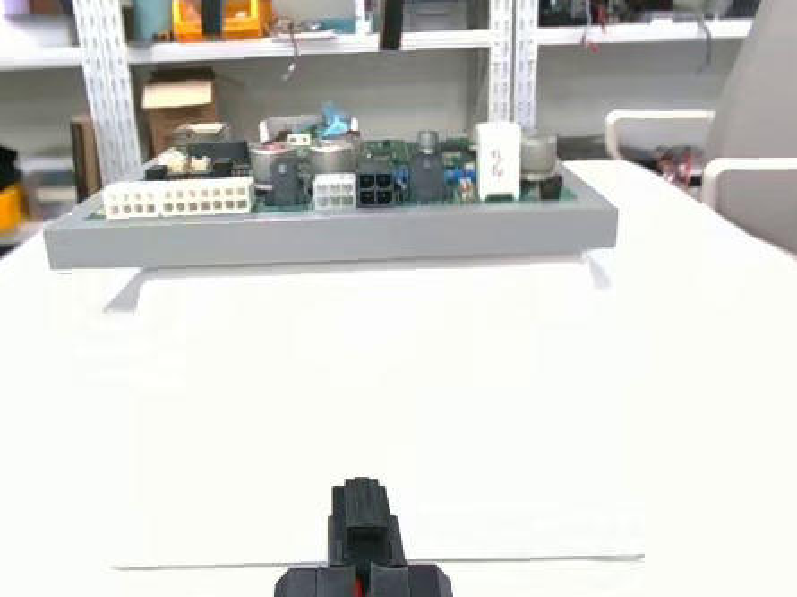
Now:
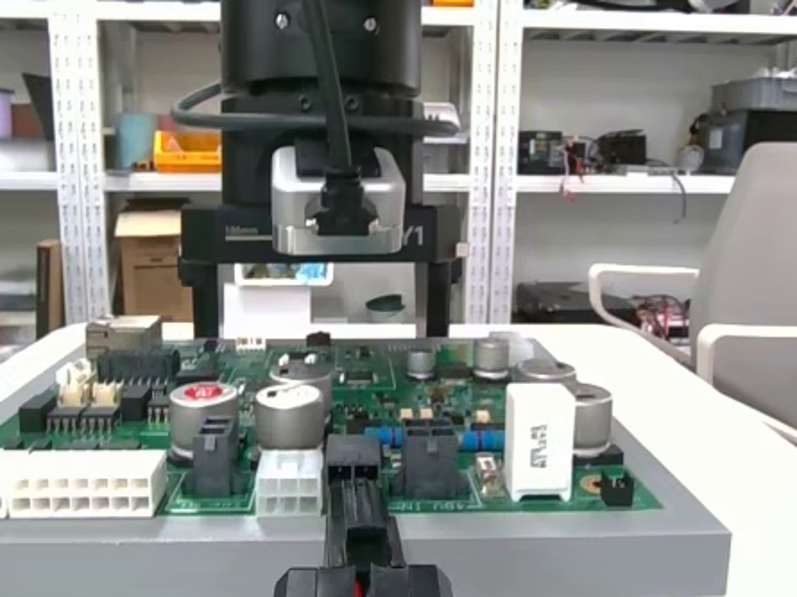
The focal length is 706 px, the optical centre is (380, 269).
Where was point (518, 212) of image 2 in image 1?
[539, 66]
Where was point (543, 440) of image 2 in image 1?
[500, 158]
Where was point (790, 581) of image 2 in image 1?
[725, 323]
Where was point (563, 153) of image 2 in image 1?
[585, 2]
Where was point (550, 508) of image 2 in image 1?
[505, 201]
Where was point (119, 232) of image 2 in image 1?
[146, 104]
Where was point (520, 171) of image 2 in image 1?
[541, 23]
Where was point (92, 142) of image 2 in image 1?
[111, 14]
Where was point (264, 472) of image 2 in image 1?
[319, 182]
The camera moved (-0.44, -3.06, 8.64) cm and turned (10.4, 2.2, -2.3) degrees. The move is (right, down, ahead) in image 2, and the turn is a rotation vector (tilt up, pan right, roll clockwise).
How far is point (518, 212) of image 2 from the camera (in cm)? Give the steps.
In image 1: (539, 66)
Lens distortion: small
Without the rotation = (539, 66) rotated by (-10.4, -2.2, 2.3) degrees = (511, 206)
Parallax in x = 511 - 518 = -7 px, too small to triangulate
Depth: about 271.6 cm
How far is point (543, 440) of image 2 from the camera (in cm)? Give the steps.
In image 1: (500, 158)
Lens distortion: small
Without the rotation = (500, 158) rotated by (-10.4, -2.2, 2.3) degrees = (473, 292)
Parallax in y = 292 - 440 = -148 px
Pixels from centre = 292 - 269 = 23 px
Depth = (focal length * move down - pixels from centre * move ahead) / parallax = (706 * (-3.06) - 23 * 8.64) / (-148) = (-2160.36 - 198.72) / (-148) = -2359.08 / (-148) = 15.9 cm
